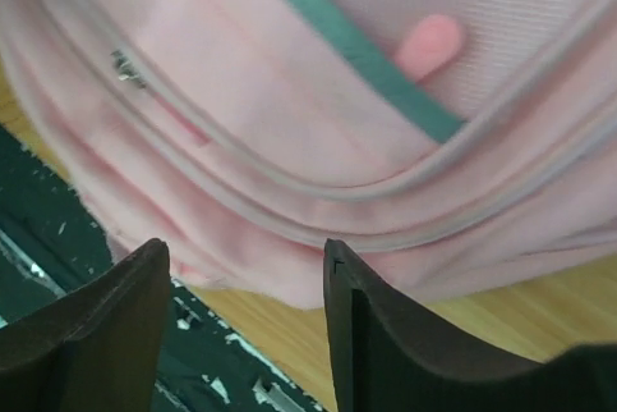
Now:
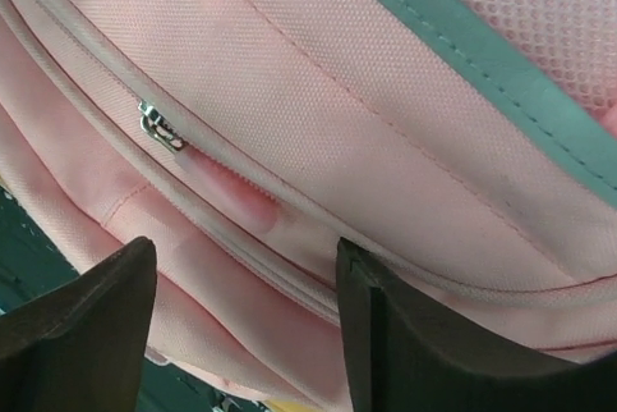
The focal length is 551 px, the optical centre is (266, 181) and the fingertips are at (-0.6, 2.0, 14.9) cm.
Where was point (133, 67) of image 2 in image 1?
[111, 23]
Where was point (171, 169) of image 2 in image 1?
[139, 108]
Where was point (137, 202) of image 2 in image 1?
[118, 134]
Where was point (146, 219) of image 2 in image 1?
[123, 146]
